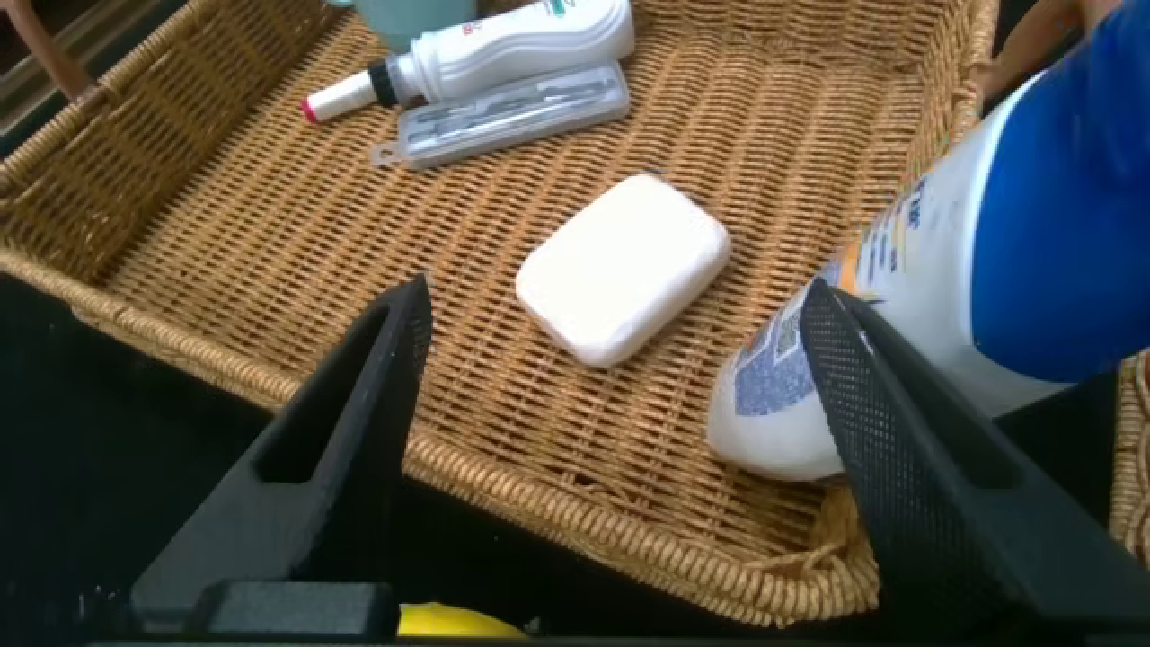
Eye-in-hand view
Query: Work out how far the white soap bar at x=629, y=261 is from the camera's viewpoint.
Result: ~23.7 cm
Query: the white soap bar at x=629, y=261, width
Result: ~8.2 cm
